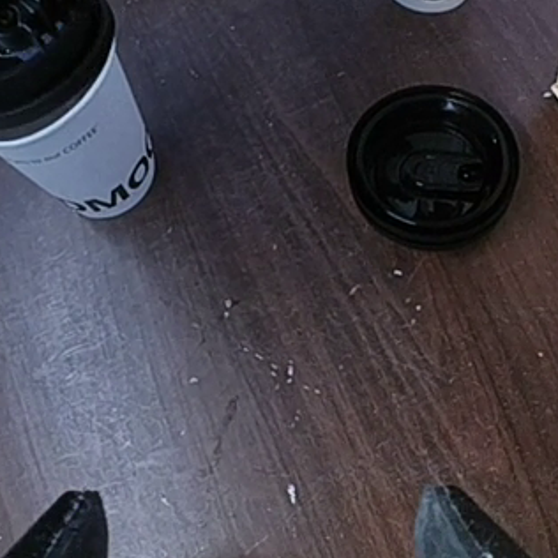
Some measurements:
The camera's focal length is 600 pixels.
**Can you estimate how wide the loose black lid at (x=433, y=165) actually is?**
About 88 millimetres.

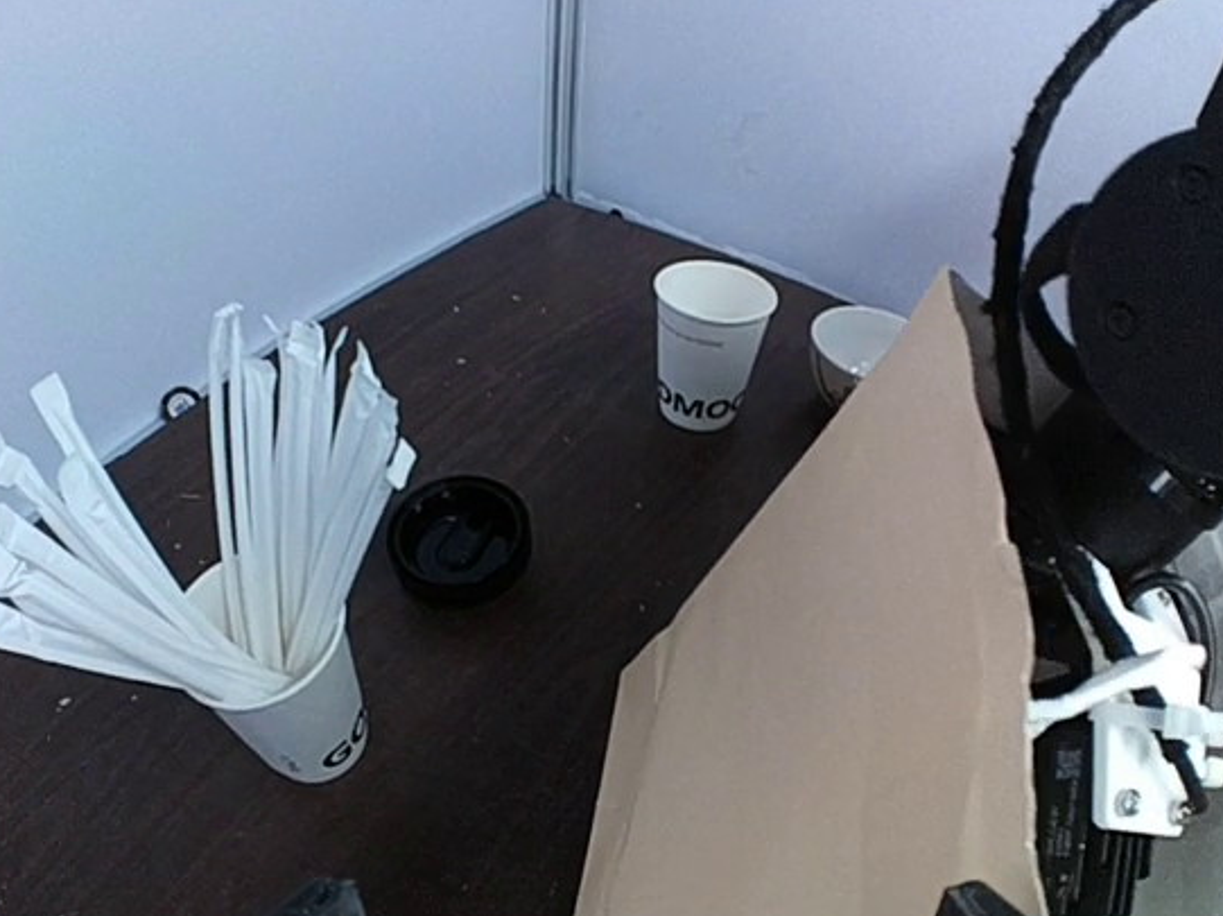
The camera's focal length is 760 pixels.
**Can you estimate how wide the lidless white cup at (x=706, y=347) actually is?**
About 75 millimetres.

